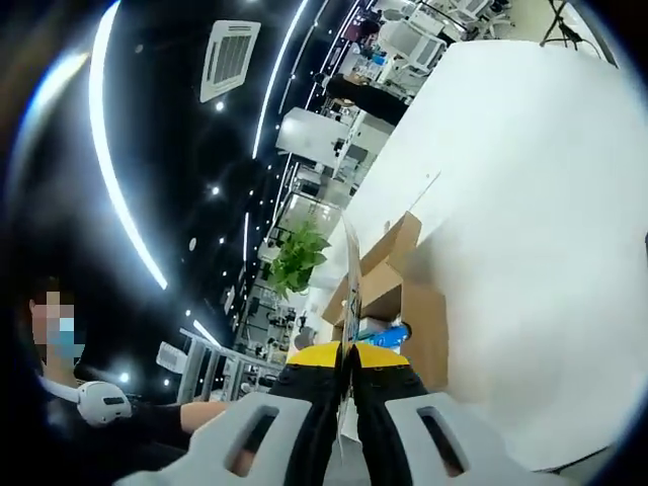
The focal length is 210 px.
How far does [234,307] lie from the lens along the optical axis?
5.18 m

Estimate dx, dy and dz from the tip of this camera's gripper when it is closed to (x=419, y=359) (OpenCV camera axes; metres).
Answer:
(0.088, 0.088, 0.105)

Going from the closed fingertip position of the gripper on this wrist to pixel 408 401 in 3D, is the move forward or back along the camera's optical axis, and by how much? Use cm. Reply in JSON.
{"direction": "back", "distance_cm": 6.9}

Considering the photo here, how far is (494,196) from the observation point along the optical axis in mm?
278

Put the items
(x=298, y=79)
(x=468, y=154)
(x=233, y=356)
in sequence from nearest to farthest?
(x=468, y=154) → (x=233, y=356) → (x=298, y=79)

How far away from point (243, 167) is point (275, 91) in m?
1.87

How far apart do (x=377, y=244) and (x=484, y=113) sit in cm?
41.4

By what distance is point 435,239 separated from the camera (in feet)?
1.34

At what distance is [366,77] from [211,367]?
4874mm

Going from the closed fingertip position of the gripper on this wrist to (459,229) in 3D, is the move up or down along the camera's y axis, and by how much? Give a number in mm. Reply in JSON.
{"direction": "up", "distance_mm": 89}

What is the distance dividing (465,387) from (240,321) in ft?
20.32

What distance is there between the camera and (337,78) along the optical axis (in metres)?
1.98

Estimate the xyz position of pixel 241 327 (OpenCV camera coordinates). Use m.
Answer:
(-2.824, 2.250, 5.252)

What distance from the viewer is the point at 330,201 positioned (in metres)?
5.52

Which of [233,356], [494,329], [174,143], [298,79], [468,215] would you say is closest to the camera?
[494,329]

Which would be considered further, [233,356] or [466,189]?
[233,356]

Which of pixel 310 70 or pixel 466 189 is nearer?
pixel 466 189

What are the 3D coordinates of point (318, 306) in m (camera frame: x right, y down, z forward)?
(-0.136, 0.344, 1.219)

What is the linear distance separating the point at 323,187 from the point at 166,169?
4.43 m

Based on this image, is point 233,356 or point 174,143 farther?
point 233,356

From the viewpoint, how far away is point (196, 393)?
2.08 metres

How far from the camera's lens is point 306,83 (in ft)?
15.30

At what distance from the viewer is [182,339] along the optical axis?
7.729 feet

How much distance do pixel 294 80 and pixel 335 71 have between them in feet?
4.17

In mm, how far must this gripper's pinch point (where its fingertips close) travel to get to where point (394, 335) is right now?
244

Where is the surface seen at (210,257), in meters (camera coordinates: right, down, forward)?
(-2.479, 0.186, 3.477)

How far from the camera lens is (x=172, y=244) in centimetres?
220.1
